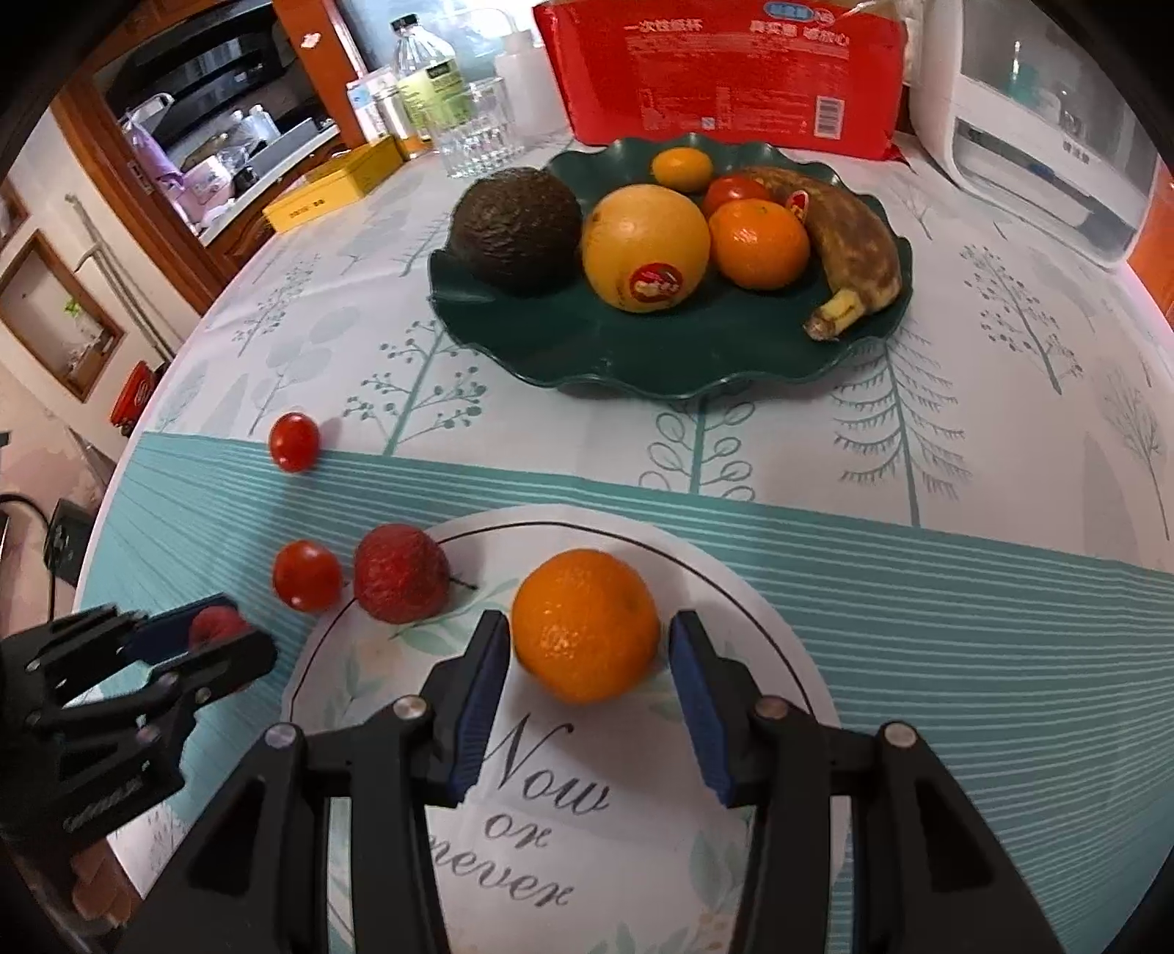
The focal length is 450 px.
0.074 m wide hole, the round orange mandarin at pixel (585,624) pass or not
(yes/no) yes
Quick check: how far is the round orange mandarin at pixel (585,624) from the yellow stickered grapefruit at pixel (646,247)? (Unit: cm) 13.0 cm
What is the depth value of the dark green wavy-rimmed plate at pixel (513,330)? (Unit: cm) 17.9 cm
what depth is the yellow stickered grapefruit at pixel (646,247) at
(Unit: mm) 143 mm
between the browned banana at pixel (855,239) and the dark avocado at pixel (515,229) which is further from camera the dark avocado
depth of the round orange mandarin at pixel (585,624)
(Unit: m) 0.102 m
